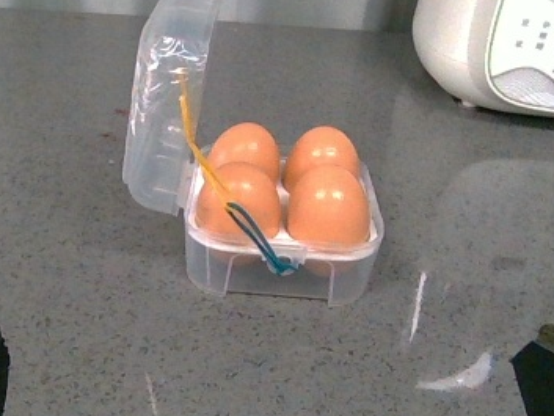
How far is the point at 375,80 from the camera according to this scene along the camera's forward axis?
0.631 m

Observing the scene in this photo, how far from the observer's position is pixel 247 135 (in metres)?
0.342

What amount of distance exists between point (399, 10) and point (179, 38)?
555 millimetres

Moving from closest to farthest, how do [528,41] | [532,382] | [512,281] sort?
[532,382], [512,281], [528,41]

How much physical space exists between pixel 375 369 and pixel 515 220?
179 millimetres

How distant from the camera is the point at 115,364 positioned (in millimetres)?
271

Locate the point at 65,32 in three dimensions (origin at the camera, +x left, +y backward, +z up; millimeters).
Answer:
(243, -698, 202)

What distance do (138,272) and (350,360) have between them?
0.390 ft

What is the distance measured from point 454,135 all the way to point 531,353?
0.441m

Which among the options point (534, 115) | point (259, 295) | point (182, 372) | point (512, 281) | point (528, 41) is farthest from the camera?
point (534, 115)

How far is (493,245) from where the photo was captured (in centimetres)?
38.9

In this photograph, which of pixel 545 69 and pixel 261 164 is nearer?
pixel 261 164

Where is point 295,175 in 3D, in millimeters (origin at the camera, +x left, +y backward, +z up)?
(-9, -340, 18)

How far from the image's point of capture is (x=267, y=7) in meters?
0.754

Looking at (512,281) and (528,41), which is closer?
(512,281)

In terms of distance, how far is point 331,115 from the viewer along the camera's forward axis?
53.9 cm

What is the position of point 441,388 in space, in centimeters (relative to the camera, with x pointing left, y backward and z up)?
(-7.1, -28.1, -7.9)

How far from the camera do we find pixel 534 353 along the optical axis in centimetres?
10.2

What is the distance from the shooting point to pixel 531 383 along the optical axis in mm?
103

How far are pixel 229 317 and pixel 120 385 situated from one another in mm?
67

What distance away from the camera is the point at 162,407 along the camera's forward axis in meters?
0.253

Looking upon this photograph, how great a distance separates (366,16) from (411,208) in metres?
0.415

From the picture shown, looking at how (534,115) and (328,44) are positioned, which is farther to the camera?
(328,44)
